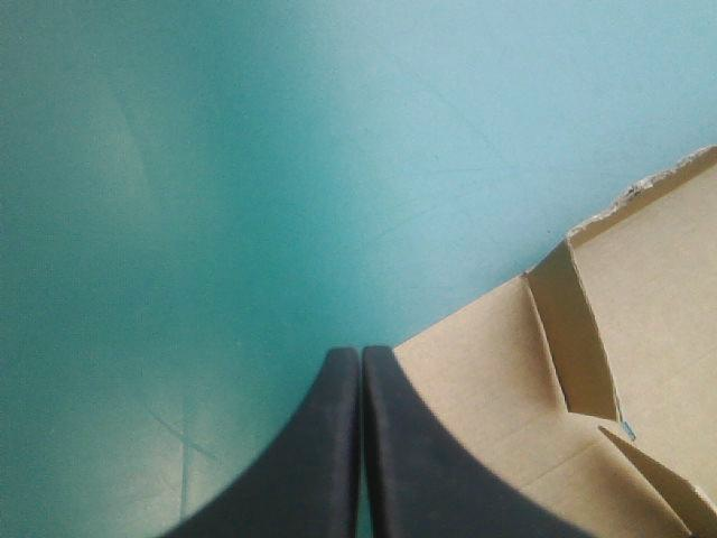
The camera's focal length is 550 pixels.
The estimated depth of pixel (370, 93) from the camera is 40.7 centimeters.
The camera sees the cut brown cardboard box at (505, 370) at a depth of 34.3 centimeters.
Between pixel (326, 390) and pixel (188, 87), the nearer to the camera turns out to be pixel (326, 390).
